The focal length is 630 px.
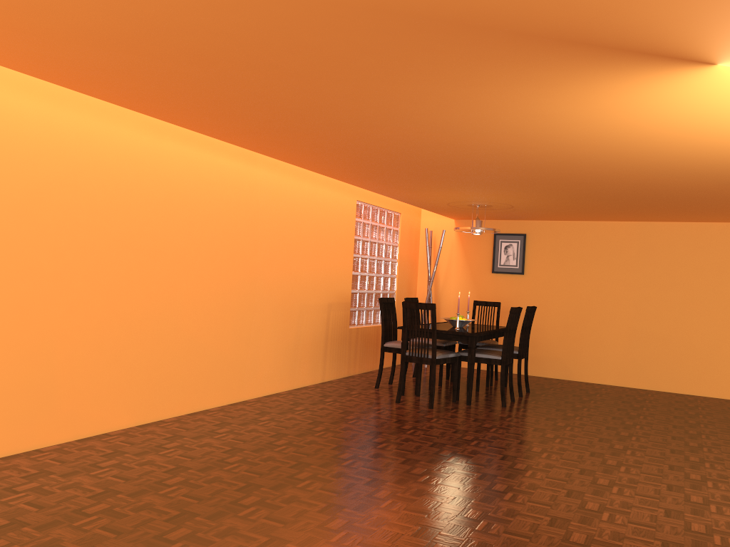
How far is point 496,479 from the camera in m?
3.14

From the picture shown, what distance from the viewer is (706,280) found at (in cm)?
623

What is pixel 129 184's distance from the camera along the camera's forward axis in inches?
143

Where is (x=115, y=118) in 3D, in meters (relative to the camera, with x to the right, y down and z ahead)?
(-1.39, -0.87, 3.53)

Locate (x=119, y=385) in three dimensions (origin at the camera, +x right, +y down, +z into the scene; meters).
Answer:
(-1.41, 0.65, 3.64)

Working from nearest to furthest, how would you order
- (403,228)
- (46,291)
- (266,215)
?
(46,291) → (266,215) → (403,228)

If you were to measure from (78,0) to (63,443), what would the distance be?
7.79ft

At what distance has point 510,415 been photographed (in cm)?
473

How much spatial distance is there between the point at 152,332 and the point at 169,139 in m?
1.19

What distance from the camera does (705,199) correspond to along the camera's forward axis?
4828mm

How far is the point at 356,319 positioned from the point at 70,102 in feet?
11.8

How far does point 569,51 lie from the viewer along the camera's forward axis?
2.00 metres

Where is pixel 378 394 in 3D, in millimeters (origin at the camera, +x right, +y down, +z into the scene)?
(110, 1010, 5286)

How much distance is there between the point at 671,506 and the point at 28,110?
356 centimetres

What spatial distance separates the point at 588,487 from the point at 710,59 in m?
2.05

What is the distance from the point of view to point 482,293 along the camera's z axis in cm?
724

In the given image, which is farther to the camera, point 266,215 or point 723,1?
point 266,215

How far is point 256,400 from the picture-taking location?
4.73 m

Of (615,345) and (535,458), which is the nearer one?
(535,458)

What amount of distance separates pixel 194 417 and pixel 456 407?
1992 millimetres

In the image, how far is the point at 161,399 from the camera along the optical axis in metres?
3.94

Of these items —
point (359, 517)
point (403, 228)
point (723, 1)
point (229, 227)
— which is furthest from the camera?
point (403, 228)

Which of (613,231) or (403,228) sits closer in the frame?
(613,231)
